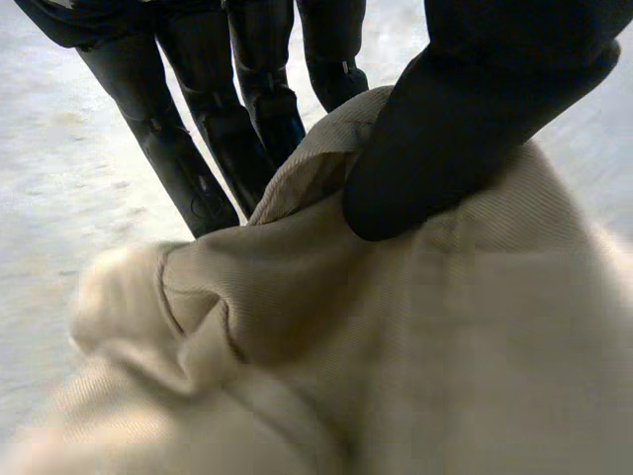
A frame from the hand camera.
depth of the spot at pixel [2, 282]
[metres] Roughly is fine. 0.57 metres
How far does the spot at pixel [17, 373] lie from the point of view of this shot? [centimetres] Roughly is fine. 52 centimetres
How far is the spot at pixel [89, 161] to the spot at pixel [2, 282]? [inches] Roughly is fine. 9 inches
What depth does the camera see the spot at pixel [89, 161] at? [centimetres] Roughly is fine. 68 centimetres
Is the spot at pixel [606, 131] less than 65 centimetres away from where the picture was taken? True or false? False
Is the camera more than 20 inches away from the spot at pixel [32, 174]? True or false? True
